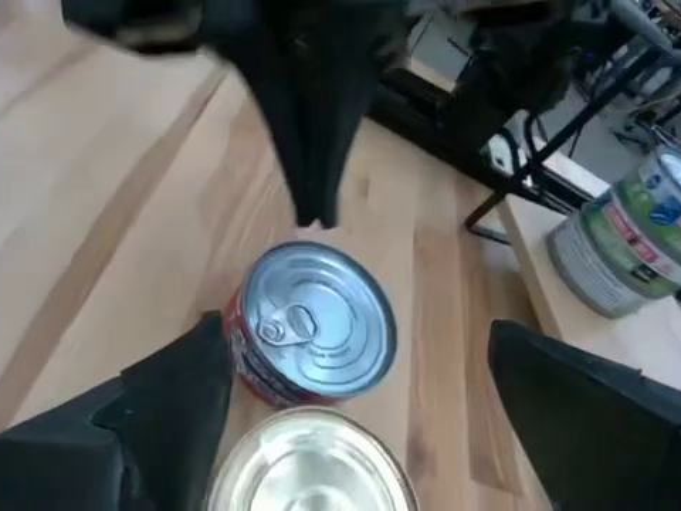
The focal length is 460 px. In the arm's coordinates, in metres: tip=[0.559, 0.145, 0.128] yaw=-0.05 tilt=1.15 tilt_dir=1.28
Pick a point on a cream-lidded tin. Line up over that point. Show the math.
Cream-lidded tin: at (308, 462)
Going straight down, the gripper lands at: (247, 449)
Offset right in the picture ≈ 0.025 m
Offset up in the picture ≈ 0.000 m
Picture right, in the arm's axes = (cos(yaw), sin(yaw)) = (cos(-0.05), sin(-0.05)) = (0.999, -0.050)
Picture up, in the arm's axes = (-sin(yaw), cos(yaw)) = (0.050, 0.999)
Move = offset right × picture right + offset up × picture up = 0.025 × (0.999, -0.050) + 0.000 × (0.050, 0.999) = (0.025, -0.001) m
New position = tip + move = (0.559, 0.145) + (0.025, -0.001) = (0.584, 0.144) m
Length of the move = √(0.025² + (-0.001)²) = 0.025 m
Lined up before moving (within 0.02 m)? 0.025 ≥ 0.02, so no
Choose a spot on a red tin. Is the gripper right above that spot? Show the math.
Red tin: at (314, 330)
Going straight down, the gripper lands at: (247, 449)
Offset right in the picture ≈ 0.028 m
Offset up in the picture ≈ 0.062 m
Picture right, in the arm's axes = (cos(yaw), sin(yaw)) = (cos(-0.05), sin(-0.05)) = (0.999, -0.050)
Picture up, in the arm's axes = (-sin(yaw), cos(yaw)) = (0.050, 0.999)
Move = offset right × picture right + offset up × picture up = 0.028 × (0.999, -0.050) + 0.062 × (0.050, 0.999) = (0.031, 0.061) m
New position = tip + move = (0.559, 0.145) + (0.031, 0.061) = (0.590, 0.206) m
Length of the move = √(0.031² + 0.061²) = 0.068 m
Lined up (within 0.02 m)? 0.068 ≥ 0.02, so no
